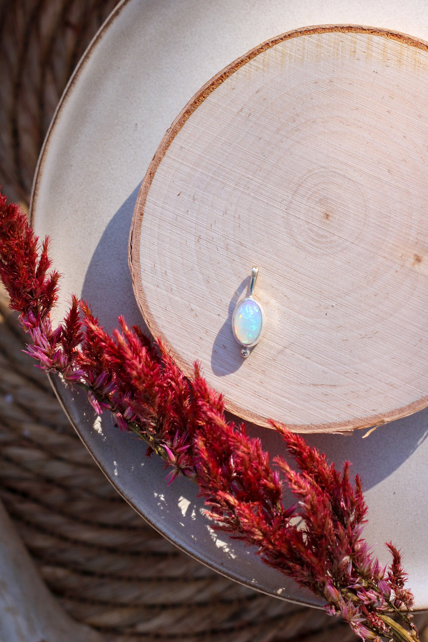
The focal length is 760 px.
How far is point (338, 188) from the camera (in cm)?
20.1
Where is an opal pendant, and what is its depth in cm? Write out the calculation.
Pixel: (248, 319)
Edges: (244, 357), (254, 267)
Apparent size = sqrt((254 - 244)^2 + (357 - 267)^2) = 91 px
Physical size ≈ 2.4 cm
Distance = focal length * physical size / apparent size = 760 * 2.4 / 91 = 20.0 cm
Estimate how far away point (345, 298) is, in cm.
20.1
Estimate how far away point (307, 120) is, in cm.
20.1
